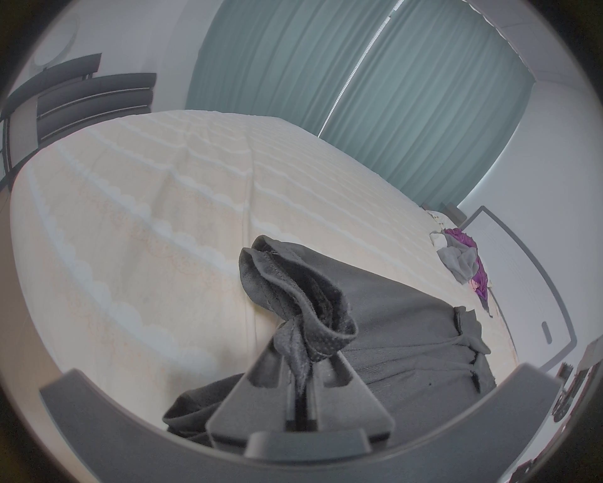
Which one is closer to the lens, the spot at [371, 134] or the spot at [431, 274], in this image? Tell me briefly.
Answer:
The spot at [431, 274], it seems.
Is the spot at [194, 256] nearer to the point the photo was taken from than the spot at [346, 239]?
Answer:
Yes.
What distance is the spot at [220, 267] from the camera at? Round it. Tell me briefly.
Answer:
Looks like 5 inches.
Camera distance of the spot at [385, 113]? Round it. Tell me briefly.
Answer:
It's about 43 inches away.
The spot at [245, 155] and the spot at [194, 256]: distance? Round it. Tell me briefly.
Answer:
My estimate is 10 inches.
